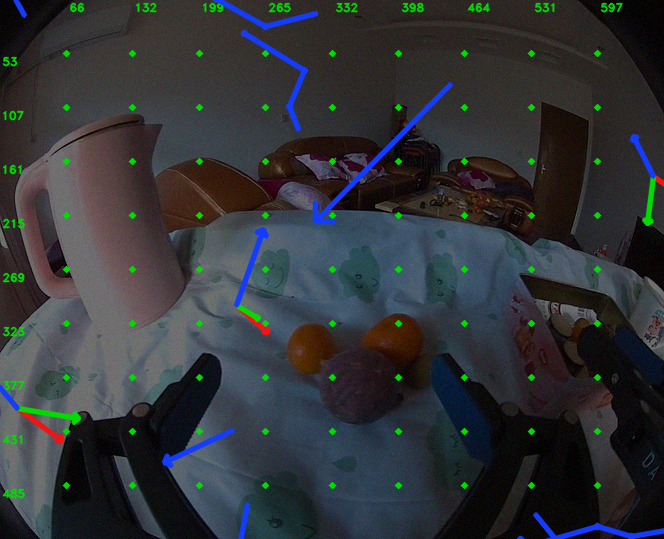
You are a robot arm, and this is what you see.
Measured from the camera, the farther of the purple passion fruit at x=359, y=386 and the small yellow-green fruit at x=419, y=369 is the small yellow-green fruit.
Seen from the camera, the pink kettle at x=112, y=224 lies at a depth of 170 mm.
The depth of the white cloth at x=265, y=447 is 130 mm.
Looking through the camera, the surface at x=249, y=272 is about 273 mm away.
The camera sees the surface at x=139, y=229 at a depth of 199 mm.
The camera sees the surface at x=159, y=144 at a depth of 1538 mm.
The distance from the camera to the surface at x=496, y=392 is 153 mm.
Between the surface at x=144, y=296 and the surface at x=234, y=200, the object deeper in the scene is the surface at x=234, y=200.
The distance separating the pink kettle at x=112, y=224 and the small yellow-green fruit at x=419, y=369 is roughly 289 mm.
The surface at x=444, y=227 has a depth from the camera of 270 mm.
